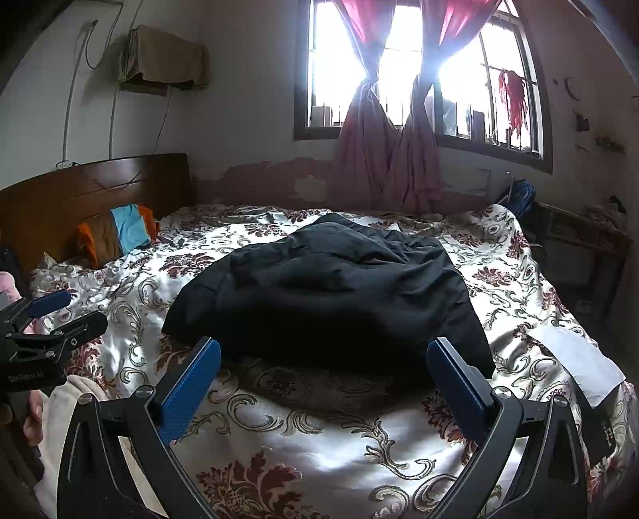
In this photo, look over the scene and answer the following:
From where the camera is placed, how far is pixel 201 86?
49.40 inches

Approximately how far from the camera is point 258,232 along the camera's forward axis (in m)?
0.88

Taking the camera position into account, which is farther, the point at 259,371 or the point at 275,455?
the point at 259,371

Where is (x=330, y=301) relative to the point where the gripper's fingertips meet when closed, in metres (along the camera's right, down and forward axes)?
(0.009, 0.002, 0.163)

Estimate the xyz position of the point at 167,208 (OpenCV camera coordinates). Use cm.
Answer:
(-105.3, -41.7, 139.5)

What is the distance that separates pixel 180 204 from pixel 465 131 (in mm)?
1966

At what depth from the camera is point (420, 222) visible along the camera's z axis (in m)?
1.07

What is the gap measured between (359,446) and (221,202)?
167.6 cm

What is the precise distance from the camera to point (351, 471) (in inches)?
7.07

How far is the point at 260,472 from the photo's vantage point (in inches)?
7.04

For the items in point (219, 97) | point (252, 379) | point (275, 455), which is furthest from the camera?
point (219, 97)

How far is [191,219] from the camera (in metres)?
1.25

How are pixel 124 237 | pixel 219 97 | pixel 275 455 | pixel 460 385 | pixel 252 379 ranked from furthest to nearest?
pixel 219 97, pixel 124 237, pixel 252 379, pixel 275 455, pixel 460 385

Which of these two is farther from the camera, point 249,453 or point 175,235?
point 175,235

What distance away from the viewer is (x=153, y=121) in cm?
113.7

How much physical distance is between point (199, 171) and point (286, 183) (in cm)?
69.9

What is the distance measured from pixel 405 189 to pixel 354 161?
33.0cm

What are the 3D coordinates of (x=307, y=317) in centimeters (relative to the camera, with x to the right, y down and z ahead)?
(-1.8, 5.7, 28.7)

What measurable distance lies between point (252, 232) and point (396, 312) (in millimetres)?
709

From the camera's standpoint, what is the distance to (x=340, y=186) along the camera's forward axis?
1.36 meters

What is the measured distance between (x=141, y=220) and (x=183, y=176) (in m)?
0.66

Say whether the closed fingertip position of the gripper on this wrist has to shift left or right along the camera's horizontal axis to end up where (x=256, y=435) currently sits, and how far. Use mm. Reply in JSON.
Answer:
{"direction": "left", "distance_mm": 74}

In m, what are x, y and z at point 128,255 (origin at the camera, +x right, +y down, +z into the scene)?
(-0.816, -0.060, 0.798)

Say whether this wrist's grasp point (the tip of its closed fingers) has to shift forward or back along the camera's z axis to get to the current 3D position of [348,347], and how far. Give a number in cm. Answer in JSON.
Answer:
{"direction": "forward", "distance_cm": 14.5}

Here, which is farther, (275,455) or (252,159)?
(252,159)

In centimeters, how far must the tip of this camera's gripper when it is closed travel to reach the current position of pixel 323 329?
15.5

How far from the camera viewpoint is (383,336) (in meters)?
0.27
